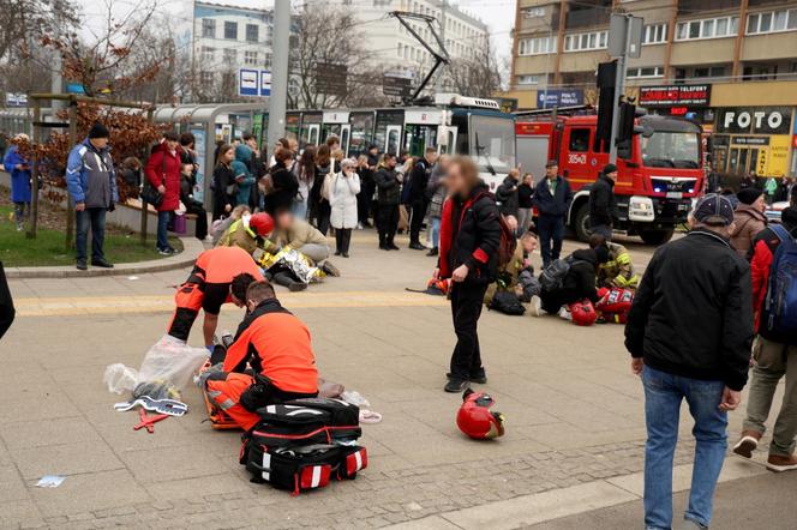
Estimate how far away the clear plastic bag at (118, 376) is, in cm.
630.1
